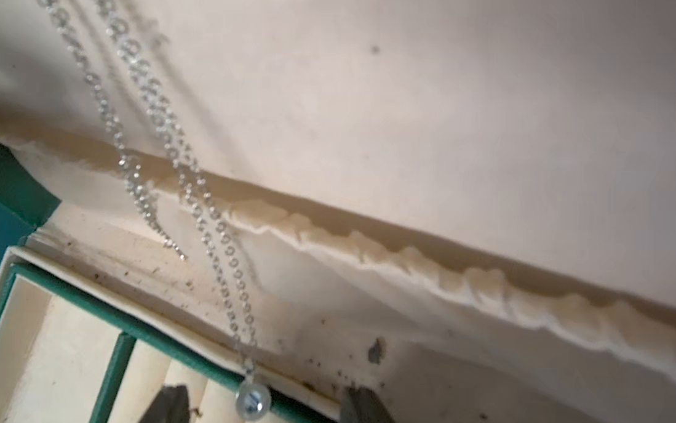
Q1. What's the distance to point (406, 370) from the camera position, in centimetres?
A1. 11.5 cm

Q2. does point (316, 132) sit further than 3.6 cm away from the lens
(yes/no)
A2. yes

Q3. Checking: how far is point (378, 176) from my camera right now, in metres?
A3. 0.072 m

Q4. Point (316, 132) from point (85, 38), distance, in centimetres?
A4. 4.7 cm

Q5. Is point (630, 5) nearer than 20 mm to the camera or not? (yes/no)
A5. no

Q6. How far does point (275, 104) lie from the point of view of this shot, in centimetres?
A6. 6.5 cm

